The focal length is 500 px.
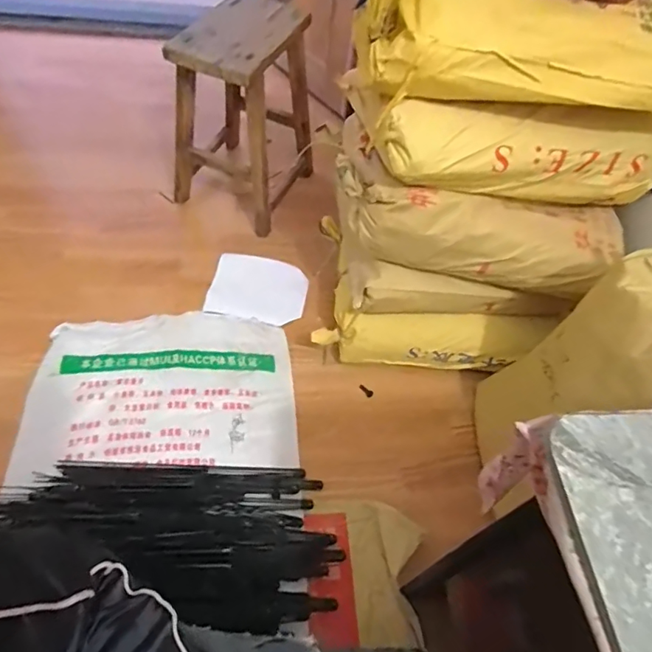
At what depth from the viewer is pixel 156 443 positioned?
1186 millimetres

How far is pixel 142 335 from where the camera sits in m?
1.337

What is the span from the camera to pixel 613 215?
1172 millimetres

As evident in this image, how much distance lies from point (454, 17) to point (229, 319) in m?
0.909

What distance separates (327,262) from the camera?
1538 mm

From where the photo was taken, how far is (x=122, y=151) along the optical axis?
196.5 centimetres

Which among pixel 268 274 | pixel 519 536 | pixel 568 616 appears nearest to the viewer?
pixel 568 616

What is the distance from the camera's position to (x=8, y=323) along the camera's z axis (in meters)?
1.365

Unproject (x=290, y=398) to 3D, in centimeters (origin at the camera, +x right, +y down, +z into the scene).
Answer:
(-9.0, 18.7, 127.2)

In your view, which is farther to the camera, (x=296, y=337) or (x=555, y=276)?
(x=296, y=337)

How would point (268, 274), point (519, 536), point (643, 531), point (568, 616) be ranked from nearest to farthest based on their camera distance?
point (643, 531), point (568, 616), point (519, 536), point (268, 274)

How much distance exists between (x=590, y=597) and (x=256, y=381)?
3.392 ft

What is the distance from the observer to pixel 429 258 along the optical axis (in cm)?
107.5

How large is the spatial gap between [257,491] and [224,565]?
6.58 inches

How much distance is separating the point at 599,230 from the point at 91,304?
1346 mm

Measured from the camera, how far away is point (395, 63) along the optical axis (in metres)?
0.835

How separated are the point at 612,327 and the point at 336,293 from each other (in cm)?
71.2

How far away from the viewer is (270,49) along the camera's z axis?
4.273 ft

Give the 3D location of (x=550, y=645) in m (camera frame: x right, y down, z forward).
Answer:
(0.390, 0.555, 0.859)

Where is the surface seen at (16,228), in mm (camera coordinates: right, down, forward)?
(-969, -306, 1550)

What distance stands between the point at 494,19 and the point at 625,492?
30.37 inches

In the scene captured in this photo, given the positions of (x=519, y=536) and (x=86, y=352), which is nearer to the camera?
(x=519, y=536)

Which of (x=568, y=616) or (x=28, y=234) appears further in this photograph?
(x=28, y=234)
